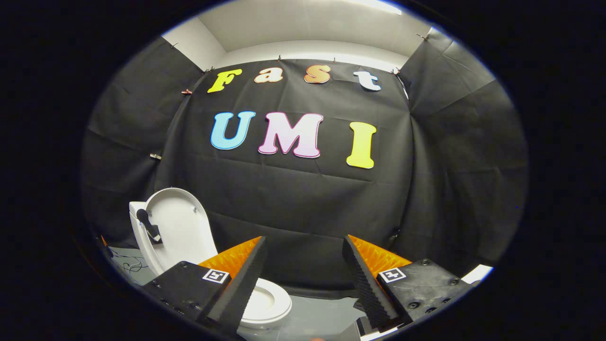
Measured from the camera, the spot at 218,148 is 968 mm away.
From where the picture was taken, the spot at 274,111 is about 983 mm away.
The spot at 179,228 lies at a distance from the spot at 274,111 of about 987 mm.
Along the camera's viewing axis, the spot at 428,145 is 661 mm out.
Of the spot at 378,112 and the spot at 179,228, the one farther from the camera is the spot at 378,112.
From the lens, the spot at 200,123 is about 1058 mm away.
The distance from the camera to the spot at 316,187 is 832 mm.
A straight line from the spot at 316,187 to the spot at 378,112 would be 700 mm long.
